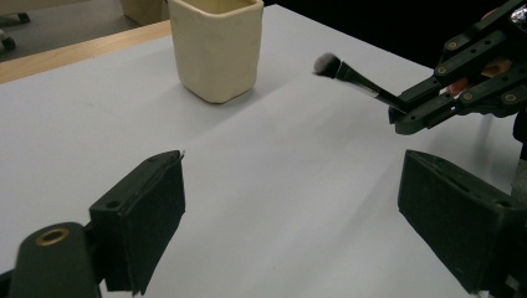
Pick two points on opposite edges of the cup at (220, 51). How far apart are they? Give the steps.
Actual size ≈ 9.5 cm
Endpoints: (174, 51), (259, 51)
Size in the image = 259 − 174 = 85 px
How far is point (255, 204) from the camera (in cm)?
23.7
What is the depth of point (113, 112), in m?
0.299
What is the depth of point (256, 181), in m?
0.254
